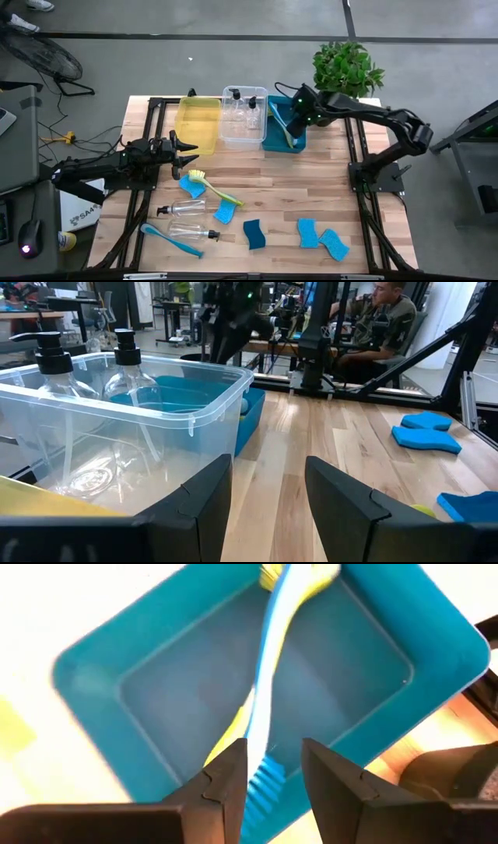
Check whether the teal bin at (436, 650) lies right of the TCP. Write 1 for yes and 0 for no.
1
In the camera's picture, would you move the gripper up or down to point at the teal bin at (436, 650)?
Move the hand up.
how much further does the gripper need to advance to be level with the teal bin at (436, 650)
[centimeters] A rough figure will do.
11 centimetres along the approach axis.
